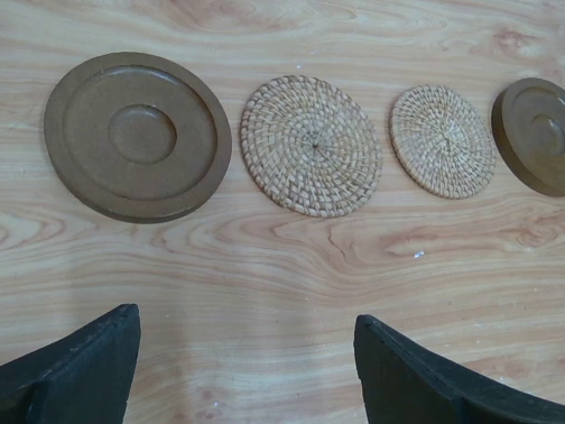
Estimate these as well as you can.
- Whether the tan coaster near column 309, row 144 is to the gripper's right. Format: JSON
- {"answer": true}
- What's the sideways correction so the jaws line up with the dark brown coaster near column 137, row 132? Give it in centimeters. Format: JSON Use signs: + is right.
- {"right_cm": -7.0}
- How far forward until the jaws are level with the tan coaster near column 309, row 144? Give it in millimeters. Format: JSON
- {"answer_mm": 177}
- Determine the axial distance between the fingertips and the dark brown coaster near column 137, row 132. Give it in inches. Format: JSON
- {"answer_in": 5.9}
